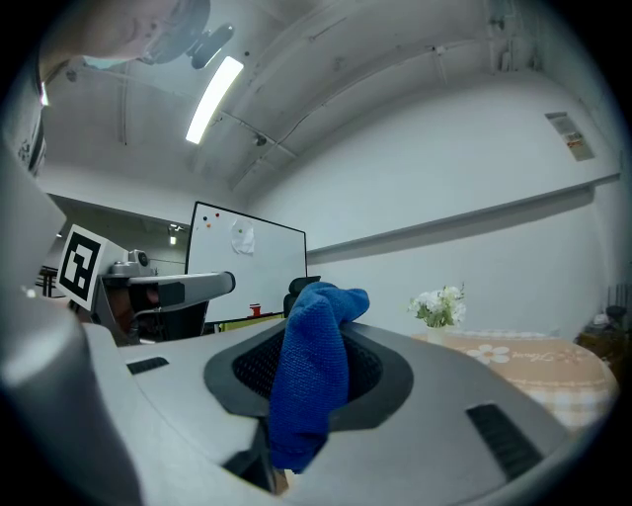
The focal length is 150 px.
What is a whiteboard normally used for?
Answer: Writing and drawing with markers
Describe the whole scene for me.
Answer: A blue cloth is draped over a dark mesh-like section of a grey surface in a white-walled room. Behind it there's a whiteboard with a few magnets, and to the right a table with a patterned cloth and white flowers. A black-and-white square marker is on the left and a bright strip light is on the ceiling.
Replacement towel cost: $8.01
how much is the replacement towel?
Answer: $8.01
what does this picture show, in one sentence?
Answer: A wide-angle view of a room with a blue cloth hanging over a grey surface, with a whiteboard and a table with flowers behind it.
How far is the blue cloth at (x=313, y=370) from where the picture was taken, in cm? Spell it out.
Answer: Seven centimetres
